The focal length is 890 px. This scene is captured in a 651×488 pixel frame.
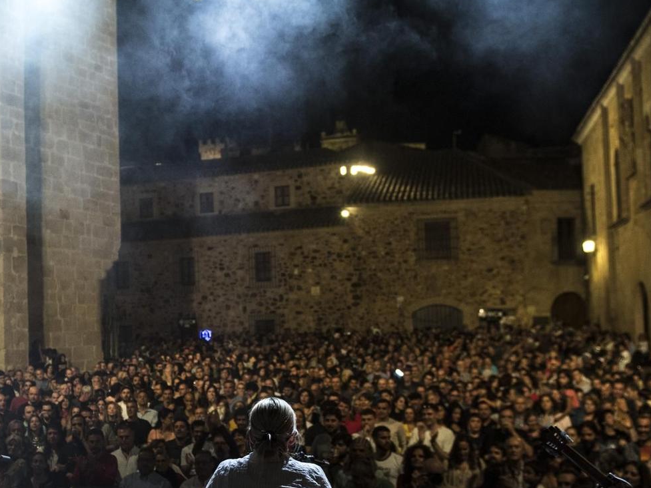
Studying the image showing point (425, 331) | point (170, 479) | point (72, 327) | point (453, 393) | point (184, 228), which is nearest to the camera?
point (170, 479)

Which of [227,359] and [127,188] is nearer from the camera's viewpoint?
[227,359]

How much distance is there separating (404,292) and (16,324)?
16.8 m

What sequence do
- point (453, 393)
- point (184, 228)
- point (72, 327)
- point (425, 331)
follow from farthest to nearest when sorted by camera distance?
point (184, 228)
point (425, 331)
point (72, 327)
point (453, 393)

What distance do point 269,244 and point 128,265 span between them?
5.17m

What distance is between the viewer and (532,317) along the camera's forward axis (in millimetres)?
28197

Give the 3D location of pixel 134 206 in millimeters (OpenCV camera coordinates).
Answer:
(-7039, -1390, 32517)

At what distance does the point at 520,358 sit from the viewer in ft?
48.7

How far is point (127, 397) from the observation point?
389 inches

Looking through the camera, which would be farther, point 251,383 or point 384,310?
point 384,310

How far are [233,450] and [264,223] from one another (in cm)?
2311

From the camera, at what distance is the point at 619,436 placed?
6759 millimetres

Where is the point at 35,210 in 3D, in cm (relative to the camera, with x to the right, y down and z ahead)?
(-452, -55, 1359)

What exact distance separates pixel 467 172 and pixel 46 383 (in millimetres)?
20958

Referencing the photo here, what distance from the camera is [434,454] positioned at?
6182 mm

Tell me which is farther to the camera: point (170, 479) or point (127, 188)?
point (127, 188)

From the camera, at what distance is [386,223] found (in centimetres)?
2824

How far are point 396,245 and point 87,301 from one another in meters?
14.9

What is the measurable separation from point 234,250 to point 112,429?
68.9ft

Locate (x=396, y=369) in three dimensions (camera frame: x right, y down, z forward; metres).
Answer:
(1.07, 1.94, 13.93)

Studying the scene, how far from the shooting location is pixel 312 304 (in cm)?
2848

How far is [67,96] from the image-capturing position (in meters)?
14.4

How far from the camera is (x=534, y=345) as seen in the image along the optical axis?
18.1m
